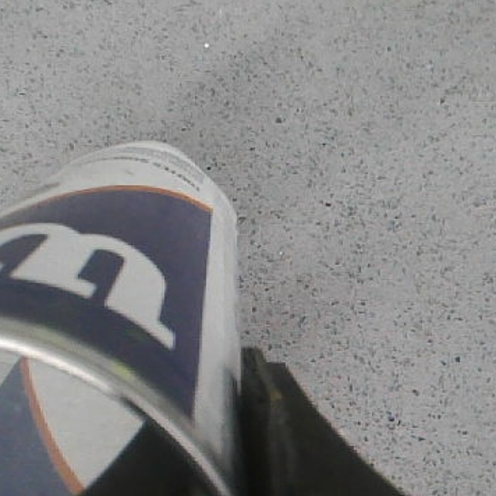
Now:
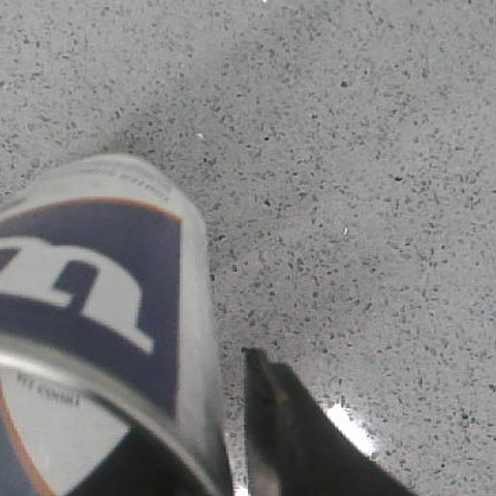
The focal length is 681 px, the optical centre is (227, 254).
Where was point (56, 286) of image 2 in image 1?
moved
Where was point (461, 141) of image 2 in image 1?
[383, 171]
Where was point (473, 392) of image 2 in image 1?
[398, 396]
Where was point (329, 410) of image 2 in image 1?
hidden
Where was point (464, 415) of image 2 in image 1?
[391, 418]
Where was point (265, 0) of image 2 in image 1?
[207, 46]
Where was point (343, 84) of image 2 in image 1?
[278, 120]
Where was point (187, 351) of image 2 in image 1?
moved
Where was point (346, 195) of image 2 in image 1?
[281, 219]
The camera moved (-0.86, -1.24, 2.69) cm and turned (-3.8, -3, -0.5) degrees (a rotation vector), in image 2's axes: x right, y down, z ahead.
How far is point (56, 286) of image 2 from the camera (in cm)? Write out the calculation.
Match in image 1: it moved, so can't triangulate
Depth by eye ≈ 10.4 cm
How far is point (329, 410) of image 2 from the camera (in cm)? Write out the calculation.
Match in image 1: hidden, so can't triangulate
Depth by eye ≈ 29.0 cm
